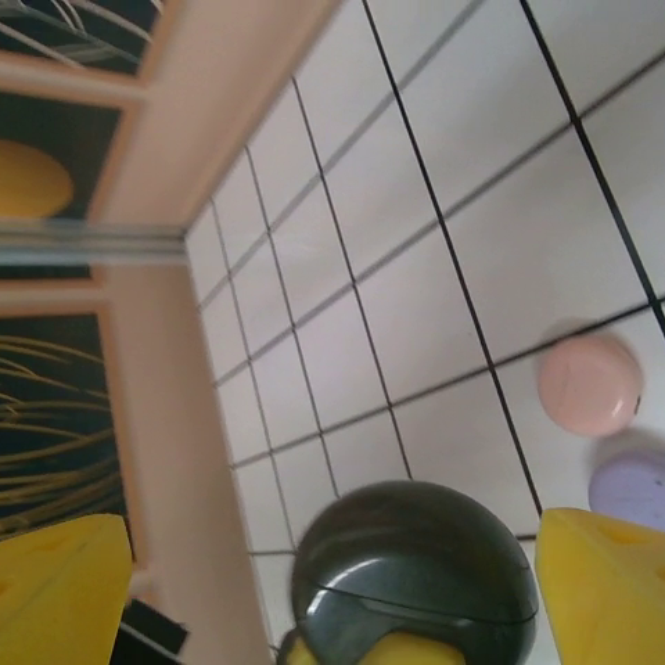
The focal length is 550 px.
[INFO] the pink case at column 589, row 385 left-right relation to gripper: right
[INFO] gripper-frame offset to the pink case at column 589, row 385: right 0.126 m, down 0.064 m, forward 0.155 m
